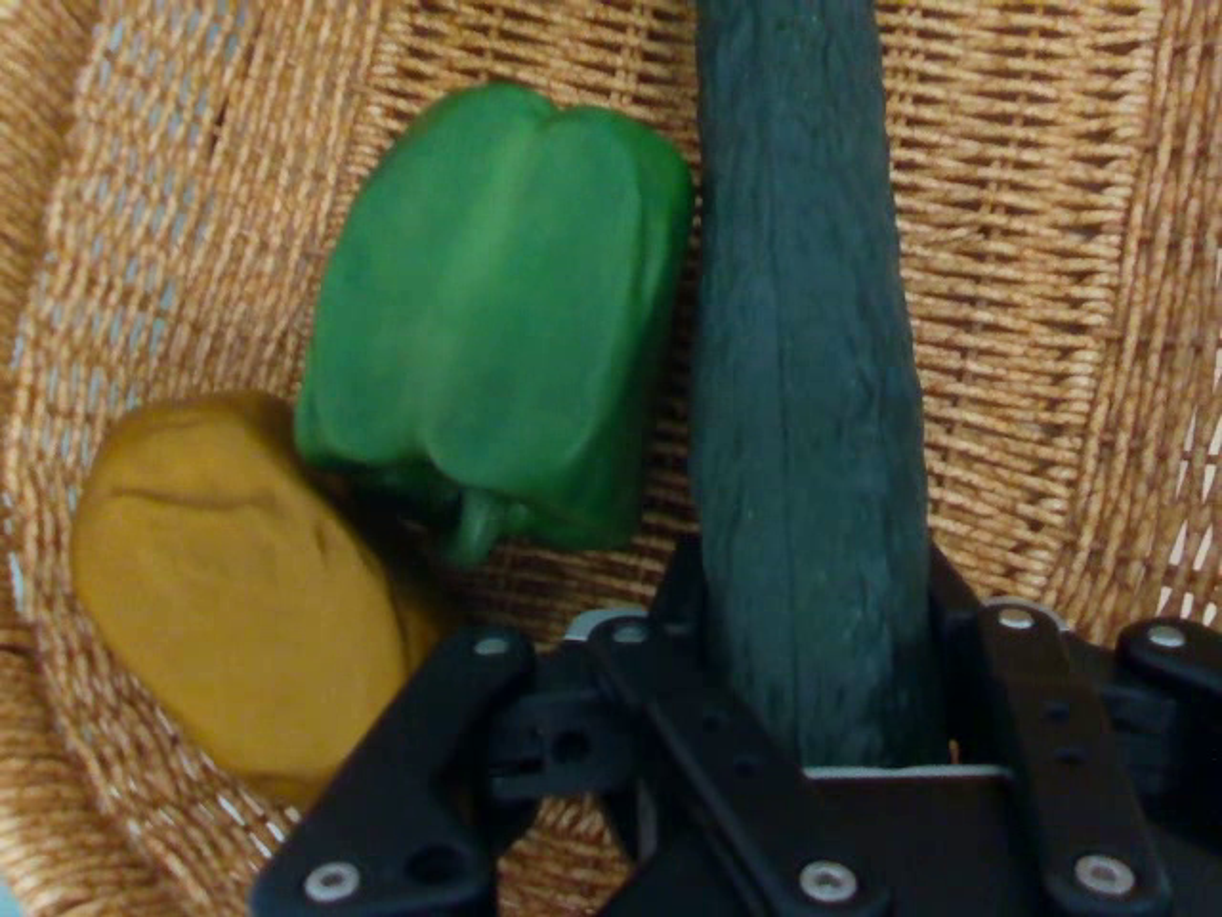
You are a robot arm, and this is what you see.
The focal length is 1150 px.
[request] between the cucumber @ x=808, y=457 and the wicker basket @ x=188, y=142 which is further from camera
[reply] That's the wicker basket.
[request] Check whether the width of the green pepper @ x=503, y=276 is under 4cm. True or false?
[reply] False
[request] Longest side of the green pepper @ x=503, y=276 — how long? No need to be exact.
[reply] Roughly 9cm at its longest.
